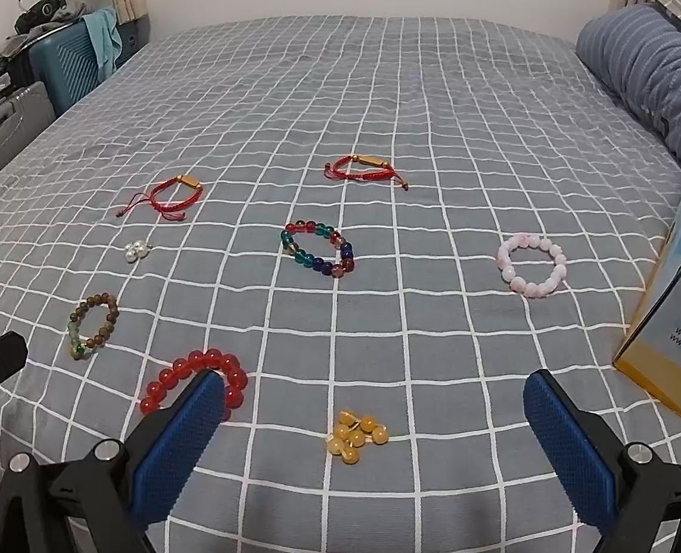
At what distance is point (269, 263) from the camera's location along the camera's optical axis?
0.984 ft

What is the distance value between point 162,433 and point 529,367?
0.225 metres

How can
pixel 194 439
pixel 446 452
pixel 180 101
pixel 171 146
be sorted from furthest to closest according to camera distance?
pixel 180 101 > pixel 171 146 > pixel 446 452 > pixel 194 439

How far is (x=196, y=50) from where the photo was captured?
0.882 m

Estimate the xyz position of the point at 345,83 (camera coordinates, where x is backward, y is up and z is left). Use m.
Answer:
(-0.643, 0.373, -0.002)

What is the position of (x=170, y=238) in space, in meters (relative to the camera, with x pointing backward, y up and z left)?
(-0.329, 0.036, 0.166)

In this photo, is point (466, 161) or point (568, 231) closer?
point (568, 231)

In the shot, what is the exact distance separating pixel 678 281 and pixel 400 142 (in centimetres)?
37.7

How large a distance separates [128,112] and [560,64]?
1.093 m

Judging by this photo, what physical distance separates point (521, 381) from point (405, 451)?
0.091 m

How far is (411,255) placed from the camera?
29.6cm

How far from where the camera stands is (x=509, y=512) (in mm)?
155

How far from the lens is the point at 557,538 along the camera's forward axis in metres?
0.138

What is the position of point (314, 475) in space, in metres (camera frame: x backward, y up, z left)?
(-0.183, -0.111, 0.017)

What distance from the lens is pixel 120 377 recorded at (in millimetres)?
231

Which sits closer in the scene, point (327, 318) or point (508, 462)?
point (508, 462)

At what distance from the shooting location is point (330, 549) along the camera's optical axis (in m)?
0.152

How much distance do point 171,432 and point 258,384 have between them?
0.513 ft

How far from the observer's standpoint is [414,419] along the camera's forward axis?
204 millimetres

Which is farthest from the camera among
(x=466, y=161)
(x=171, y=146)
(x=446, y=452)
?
(x=171, y=146)

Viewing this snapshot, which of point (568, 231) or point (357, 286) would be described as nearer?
point (357, 286)

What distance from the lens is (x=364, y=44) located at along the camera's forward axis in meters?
0.819

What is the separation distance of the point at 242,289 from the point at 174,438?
212mm
